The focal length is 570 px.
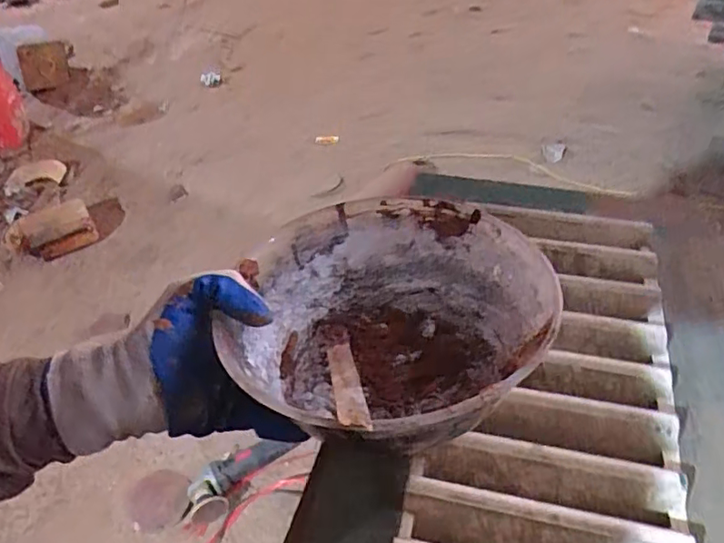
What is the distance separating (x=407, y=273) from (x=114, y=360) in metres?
0.226

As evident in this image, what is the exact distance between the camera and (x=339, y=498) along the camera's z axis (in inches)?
15.36

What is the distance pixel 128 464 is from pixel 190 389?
3.762 ft

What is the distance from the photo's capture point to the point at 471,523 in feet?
1.189

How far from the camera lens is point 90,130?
8.457 feet

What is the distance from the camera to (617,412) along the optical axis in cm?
39.9

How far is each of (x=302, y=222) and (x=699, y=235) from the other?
1.552 metres

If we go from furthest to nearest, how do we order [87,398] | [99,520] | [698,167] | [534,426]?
[698,167]
[99,520]
[534,426]
[87,398]

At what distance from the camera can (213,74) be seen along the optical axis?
2.575m

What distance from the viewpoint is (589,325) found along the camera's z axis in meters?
0.454

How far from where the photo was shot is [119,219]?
2079mm

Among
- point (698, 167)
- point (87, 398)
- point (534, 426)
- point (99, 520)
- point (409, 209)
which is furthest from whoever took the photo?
point (698, 167)

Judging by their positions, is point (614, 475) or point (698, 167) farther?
point (698, 167)

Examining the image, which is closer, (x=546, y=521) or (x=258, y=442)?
(x=546, y=521)

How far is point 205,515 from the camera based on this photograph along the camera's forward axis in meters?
1.308

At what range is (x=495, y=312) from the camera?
0.422 meters

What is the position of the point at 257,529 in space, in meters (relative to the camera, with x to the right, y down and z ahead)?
(-0.236, 0.584, 1.297)

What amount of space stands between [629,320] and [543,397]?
10.9 cm

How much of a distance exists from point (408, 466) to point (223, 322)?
0.519 feet

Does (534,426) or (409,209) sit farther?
(409,209)

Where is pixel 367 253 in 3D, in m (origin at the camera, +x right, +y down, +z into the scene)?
(0.004, -0.014, 0.461)

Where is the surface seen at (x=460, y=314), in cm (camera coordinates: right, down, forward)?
(7.5, 3.3, 43.6)

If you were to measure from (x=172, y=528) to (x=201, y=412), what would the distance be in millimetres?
1096
